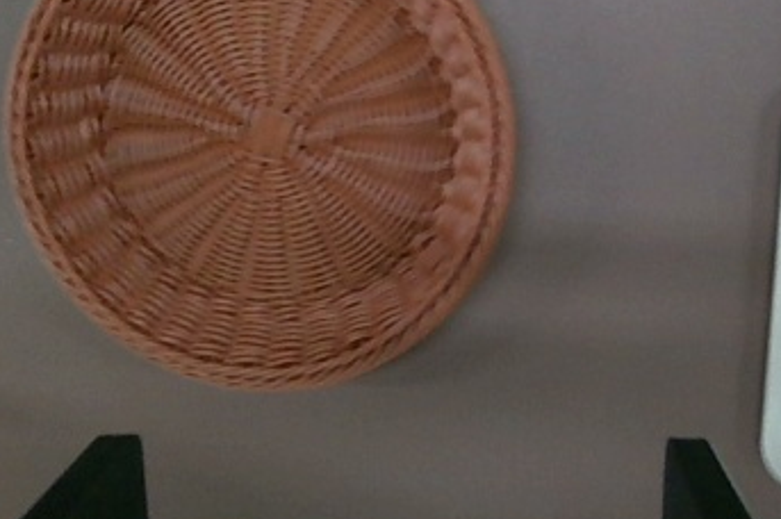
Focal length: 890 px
Say how the jaws should travel, in their own frame, to arrive at the basket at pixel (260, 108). Give it in centimeters. Just the number. Count left and up and forward as positive. -> (11.7, 2.4, 38.2)
